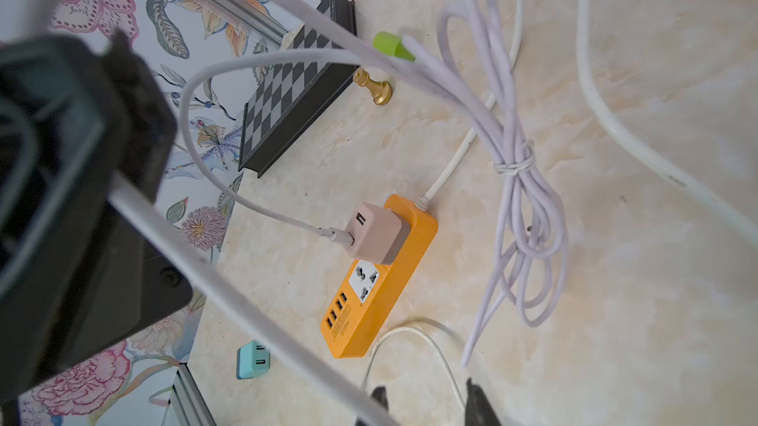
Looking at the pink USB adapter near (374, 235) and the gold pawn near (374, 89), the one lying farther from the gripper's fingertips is the gold pawn.
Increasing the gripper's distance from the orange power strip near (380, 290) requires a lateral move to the right.
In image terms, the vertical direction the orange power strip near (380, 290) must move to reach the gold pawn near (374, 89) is up.
